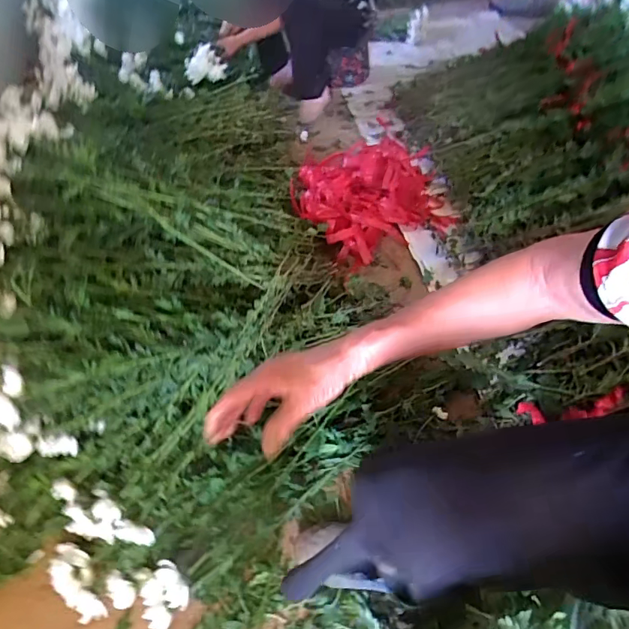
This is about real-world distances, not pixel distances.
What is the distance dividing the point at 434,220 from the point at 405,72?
44.37 inches

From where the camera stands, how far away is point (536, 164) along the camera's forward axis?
132.0cm

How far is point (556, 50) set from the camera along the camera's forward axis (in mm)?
1466

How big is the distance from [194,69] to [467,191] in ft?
3.51

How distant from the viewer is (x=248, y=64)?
196.0 cm

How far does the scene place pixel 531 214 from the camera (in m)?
1.16

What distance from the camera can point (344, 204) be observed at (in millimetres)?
1263

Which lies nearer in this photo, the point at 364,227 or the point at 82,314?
the point at 82,314

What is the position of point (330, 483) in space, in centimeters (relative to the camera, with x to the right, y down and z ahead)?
(2.9, 30.2, 81.1)

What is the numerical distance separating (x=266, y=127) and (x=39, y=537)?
1.32 metres

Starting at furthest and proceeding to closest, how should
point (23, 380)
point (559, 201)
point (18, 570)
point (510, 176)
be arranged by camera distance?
point (510, 176) > point (559, 201) > point (18, 570) > point (23, 380)

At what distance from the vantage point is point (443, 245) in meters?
1.23

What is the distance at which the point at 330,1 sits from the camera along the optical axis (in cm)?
172.4

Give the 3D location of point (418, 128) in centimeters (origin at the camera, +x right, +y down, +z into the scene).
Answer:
(37.8, -67.5, 164.4)

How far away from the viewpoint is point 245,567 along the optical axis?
28.73 inches

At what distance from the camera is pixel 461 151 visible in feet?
4.63

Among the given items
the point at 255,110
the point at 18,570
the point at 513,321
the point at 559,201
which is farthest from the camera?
the point at 255,110

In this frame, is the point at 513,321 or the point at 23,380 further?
the point at 23,380

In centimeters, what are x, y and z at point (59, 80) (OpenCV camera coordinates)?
(-99.0, -90.8, 175.8)

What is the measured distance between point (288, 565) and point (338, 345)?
469 mm

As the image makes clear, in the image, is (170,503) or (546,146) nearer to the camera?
(170,503)

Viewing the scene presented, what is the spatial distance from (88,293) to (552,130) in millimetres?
1352

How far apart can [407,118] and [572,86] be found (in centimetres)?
54.0
